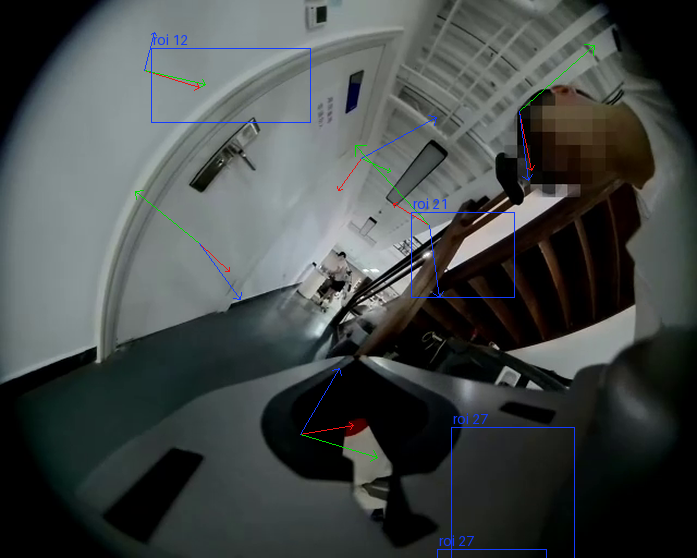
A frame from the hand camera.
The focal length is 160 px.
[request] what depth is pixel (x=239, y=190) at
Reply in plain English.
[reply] From the look of it, pixel (x=239, y=190) is 605 mm from the camera.
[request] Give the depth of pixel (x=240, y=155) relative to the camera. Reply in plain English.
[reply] Pixel (x=240, y=155) sits 437 mm from the camera.
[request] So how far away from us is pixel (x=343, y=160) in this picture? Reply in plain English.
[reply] From where the picture was taken, pixel (x=343, y=160) is about 1308 mm away.
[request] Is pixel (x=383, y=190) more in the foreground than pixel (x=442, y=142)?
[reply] no
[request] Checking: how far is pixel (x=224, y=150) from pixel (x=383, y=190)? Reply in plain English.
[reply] Straight-line distance, pixel (x=224, y=150) to pixel (x=383, y=190): 2548 mm.
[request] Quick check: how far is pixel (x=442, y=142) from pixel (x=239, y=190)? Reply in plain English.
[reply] Measured point to point, pixel (x=442, y=142) and pixel (x=239, y=190) are 1490 mm apart.
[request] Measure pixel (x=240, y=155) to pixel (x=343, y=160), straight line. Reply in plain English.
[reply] Measured point to point, pixel (x=240, y=155) and pixel (x=343, y=160) are 1130 mm apart.
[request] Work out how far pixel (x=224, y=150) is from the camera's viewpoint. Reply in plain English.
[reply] In camera coordinates, pixel (x=224, y=150) has a depth of 397 mm.
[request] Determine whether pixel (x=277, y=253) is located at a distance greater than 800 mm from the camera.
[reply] yes
